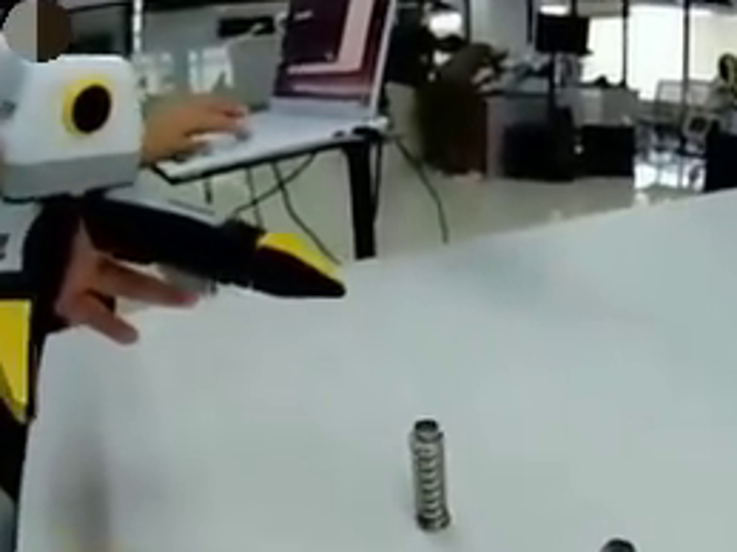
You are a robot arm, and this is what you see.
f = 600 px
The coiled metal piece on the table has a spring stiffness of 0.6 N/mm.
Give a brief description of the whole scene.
A pale tabletop fills most of the view, with a metal spring standing on it and a black, white and yellow gripper reaching in from the left. Behind it, someone's hand rests on a laptop at another table. The background looks like an office or workshop with a shiny floor and dark furniture.
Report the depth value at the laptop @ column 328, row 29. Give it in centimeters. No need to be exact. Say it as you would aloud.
Eighty centimetres
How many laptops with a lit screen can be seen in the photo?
Just one
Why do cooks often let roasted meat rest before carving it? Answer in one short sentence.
Resting helps the meat hold on to its juices when it is cut.
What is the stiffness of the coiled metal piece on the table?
0.6 N/mm
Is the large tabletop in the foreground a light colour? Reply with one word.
Yes
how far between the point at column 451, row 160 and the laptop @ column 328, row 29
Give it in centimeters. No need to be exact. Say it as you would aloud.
Four hundred fifty-six centimetres
